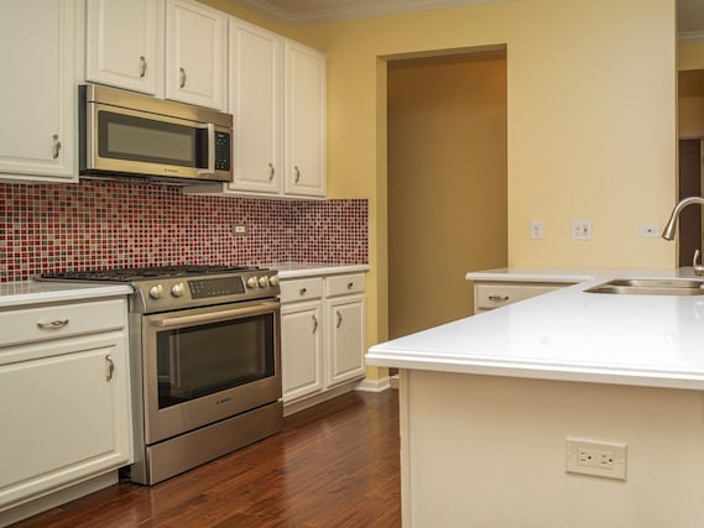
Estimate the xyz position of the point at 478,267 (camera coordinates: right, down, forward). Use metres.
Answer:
(0.96, 0.03, 5.89)

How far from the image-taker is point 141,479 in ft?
10.1

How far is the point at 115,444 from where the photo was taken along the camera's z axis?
298cm

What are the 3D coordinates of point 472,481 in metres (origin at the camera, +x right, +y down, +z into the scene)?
(0.24, 0.43, 1.53)

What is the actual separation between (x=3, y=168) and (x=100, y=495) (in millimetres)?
1290

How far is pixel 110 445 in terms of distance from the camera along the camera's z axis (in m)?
2.96

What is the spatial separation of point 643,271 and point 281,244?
2265mm

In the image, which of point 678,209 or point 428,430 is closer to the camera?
point 428,430

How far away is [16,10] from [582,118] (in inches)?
116

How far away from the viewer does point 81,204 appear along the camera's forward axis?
3.48m

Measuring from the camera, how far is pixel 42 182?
9.91ft

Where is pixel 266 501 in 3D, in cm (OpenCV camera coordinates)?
(-32, 89, 290)

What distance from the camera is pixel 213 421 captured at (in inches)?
134

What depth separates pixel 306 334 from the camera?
4281 mm

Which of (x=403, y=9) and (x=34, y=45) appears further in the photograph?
(x=403, y=9)

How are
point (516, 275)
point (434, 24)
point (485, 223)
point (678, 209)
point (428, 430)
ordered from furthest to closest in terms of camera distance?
point (485, 223), point (434, 24), point (516, 275), point (678, 209), point (428, 430)

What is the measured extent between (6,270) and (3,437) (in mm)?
856

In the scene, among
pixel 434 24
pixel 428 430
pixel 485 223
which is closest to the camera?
pixel 428 430

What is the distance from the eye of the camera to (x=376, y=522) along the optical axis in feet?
8.80

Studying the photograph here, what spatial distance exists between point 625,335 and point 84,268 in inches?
103

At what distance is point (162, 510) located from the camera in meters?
2.81

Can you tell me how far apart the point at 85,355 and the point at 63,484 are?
47 centimetres

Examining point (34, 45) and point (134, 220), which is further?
point (134, 220)
